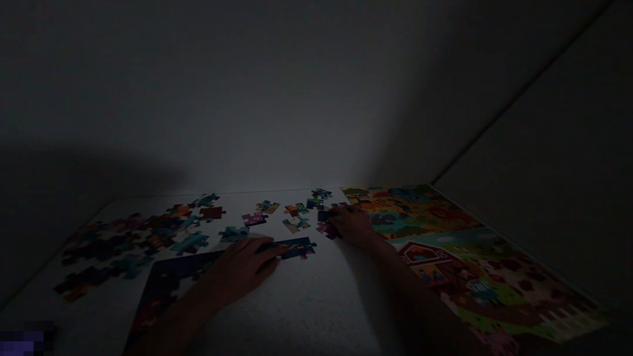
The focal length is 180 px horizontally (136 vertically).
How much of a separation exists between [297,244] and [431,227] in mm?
331

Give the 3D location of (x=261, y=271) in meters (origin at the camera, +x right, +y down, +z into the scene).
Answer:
(-0.087, 0.196, 0.268)

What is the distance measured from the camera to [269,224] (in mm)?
388

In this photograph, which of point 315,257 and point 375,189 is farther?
point 375,189

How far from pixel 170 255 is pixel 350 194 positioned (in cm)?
44.5

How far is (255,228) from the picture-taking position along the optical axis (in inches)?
14.72

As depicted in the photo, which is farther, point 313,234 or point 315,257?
point 313,234

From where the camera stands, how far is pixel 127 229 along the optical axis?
336 mm

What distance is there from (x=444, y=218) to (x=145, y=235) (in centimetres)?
68.8

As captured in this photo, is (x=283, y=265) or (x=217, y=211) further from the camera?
(x=217, y=211)

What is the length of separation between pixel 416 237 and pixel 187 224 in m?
0.500

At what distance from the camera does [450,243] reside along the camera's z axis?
0.409 metres

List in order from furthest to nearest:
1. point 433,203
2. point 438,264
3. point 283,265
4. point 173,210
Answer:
point 433,203
point 173,210
point 438,264
point 283,265

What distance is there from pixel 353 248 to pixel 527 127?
0.956 m

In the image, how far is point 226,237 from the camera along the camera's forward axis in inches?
13.51

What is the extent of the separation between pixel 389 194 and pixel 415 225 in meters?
0.147

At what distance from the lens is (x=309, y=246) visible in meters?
0.347

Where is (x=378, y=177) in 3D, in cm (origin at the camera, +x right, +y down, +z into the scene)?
(19.3, -0.1, 59.1)

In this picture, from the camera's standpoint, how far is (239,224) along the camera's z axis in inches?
14.91

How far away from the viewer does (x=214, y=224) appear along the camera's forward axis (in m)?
0.369

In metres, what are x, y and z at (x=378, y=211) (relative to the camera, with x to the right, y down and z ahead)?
(0.158, 0.117, 0.473)

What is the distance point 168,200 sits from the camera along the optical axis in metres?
0.425

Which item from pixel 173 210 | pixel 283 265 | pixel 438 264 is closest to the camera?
pixel 283 265
